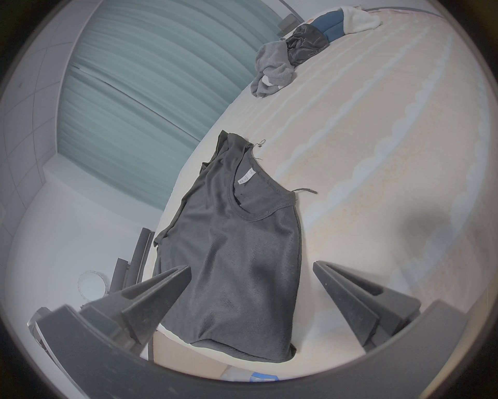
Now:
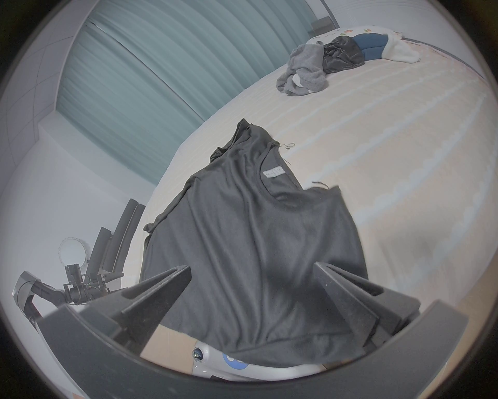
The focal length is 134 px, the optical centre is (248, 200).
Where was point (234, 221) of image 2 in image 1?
[214, 229]
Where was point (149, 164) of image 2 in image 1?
[155, 192]
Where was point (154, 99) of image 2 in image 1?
[148, 129]
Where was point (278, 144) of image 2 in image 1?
[251, 145]
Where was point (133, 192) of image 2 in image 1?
[143, 220]
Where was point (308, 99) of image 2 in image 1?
[279, 94]
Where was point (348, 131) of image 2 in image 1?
[315, 110]
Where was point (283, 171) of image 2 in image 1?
[254, 172]
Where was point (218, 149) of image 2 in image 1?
[203, 164]
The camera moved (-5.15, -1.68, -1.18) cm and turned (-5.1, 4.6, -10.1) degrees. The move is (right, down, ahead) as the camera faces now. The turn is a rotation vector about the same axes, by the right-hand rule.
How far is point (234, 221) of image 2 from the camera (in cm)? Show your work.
In image 1: (214, 229)
Lens distortion: small
With the camera's turn undone = (214, 229) rotated by (5.1, -4.6, 10.1) degrees = (199, 210)
Parallax in x = 199 − 234 = -35 px
Pixels from centre = 199 − 248 = -49 px
Depth = (focal length × move right − pixels from centre × move ahead) / parallax = (134 × (-5.15) − (-49) × (-1.18)) / (-35) = (-690.1 − 57.82) / (-35) = -747.92 / (-35) = 21.4 cm
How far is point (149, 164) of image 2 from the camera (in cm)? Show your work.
In image 1: (155, 192)
Lens distortion: too large to triangulate
Depth by eye ≈ 186.8 cm
